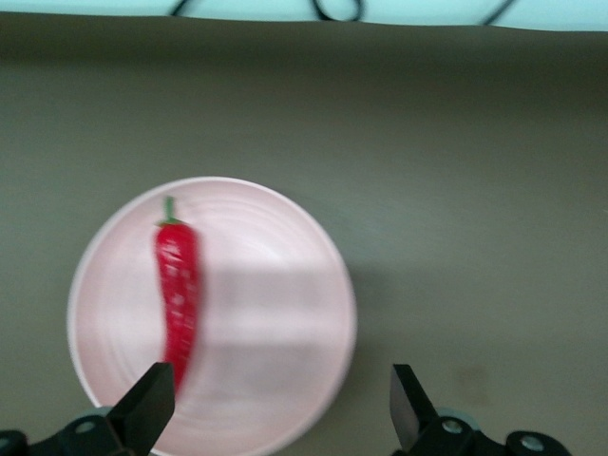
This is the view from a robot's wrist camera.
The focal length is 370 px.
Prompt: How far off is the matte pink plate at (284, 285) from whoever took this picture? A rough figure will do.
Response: Roughly 28cm from the viewpoint.

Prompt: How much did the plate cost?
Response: Can't tell from a photo.

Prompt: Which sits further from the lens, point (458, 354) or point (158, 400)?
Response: The more distant is point (458, 354).

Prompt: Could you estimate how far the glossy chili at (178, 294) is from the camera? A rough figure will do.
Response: Roughly 26cm from the viewpoint.

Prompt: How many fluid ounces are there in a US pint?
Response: There are 16 US fluid ounces in a US pint.

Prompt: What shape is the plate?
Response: The plate is round.

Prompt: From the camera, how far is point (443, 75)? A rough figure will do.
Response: About 30cm.

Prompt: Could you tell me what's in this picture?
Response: A red chili with a green stem lies on a pale pink plate on a grayish-green surface, with two black gripper fingers reaching in from the bottom edge and some dark cable-like strands along the top.

